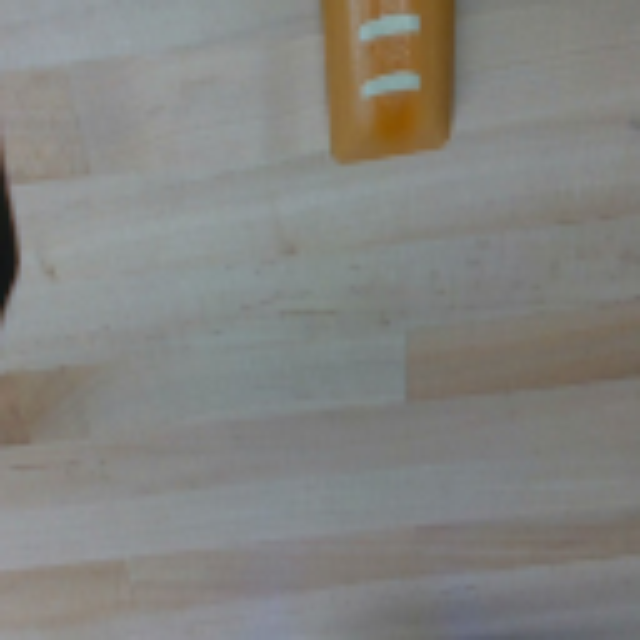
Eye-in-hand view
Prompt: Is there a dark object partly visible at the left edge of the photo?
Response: Yes, part of a dark object shows at the left edge.

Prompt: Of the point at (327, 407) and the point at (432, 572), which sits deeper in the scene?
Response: point at (432, 572)

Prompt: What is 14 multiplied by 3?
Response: It is 42.

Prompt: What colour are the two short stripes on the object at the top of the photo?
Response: The two stripes are a pale whitish colour.

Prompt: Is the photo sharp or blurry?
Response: The photo is somewhat blurry, with soft edges and little fine detail.

